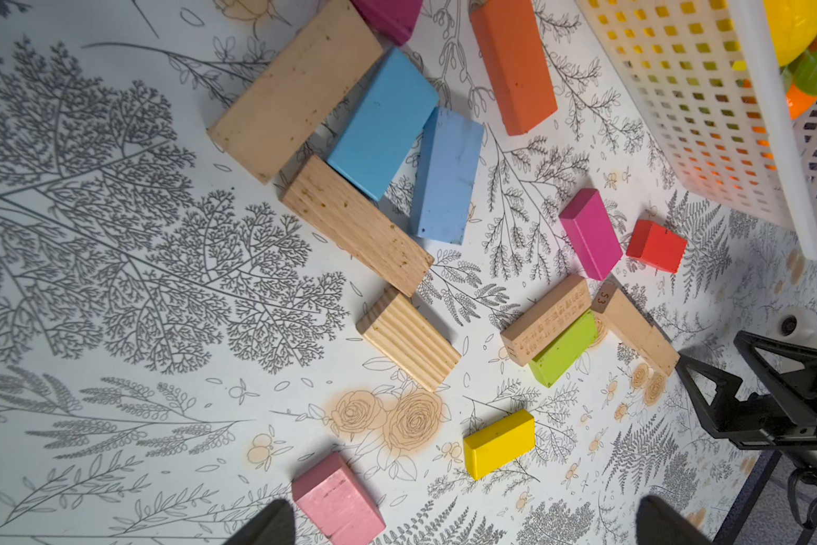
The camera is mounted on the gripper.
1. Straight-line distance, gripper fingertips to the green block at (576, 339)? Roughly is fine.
The gap is 8 in.
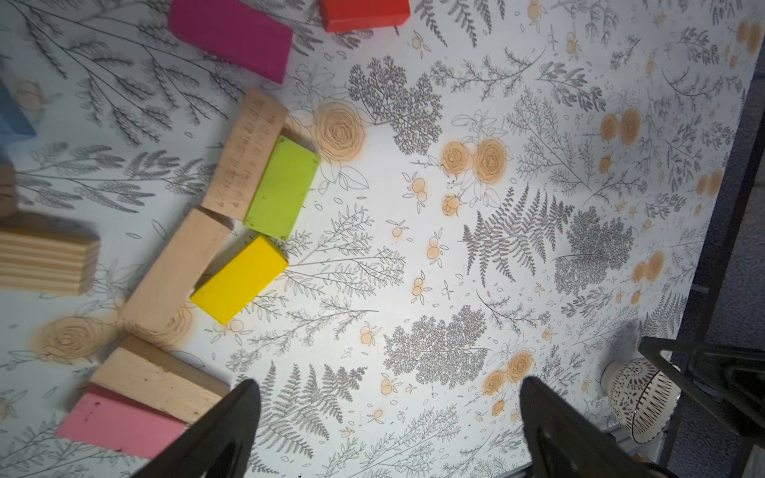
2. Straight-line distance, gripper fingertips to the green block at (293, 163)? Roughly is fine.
The gap is 6 in.
